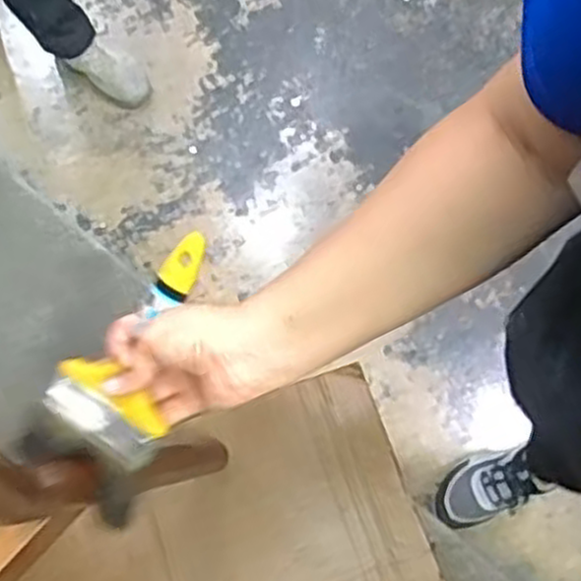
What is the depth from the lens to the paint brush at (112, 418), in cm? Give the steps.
Edge pixels: (206, 243), (97, 495)
Physical span across the line of sight: about 20.3 cm
Span in pixels = sqrt((206 - 97)^2 + (495 - 243)^2) = 275 px
Focal length: about 780 px
Depth = focal length * physical span / span in pixels = 780 * 20.3 / 275 = 57.6 cm
